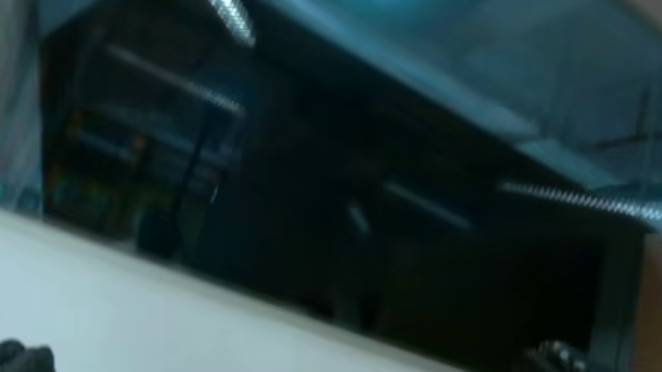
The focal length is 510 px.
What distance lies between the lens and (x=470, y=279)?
6.759 feet

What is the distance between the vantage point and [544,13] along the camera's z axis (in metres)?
1.629

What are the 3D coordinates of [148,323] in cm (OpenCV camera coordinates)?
(-22.7, 17.2, 61.8)

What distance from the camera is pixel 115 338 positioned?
598 millimetres

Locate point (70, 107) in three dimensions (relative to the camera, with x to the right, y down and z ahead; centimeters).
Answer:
(-77.9, -23.3, 146.5)

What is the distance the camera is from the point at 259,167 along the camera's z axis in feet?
5.791

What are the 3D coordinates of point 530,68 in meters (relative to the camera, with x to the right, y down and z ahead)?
(0.697, -0.413, 1.865)

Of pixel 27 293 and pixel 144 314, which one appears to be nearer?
pixel 27 293

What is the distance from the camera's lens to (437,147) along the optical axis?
2.102m

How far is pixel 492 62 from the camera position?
73.43 inches

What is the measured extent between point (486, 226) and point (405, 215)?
1.205 ft

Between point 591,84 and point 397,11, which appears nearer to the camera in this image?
point 397,11

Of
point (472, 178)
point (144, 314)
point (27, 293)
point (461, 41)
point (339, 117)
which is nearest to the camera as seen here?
point (27, 293)

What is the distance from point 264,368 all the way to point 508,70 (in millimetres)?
1555

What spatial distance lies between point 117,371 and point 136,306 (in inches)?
3.11

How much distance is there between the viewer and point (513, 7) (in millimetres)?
1628

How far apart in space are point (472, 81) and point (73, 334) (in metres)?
1.713

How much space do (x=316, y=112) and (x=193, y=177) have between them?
0.518m

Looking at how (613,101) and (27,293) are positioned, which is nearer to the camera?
(27,293)

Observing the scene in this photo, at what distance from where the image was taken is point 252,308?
0.688 meters

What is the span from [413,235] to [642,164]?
858 mm

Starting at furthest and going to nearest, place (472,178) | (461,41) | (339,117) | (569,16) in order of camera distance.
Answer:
(472,178), (339,117), (461,41), (569,16)

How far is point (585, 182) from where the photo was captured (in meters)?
2.146
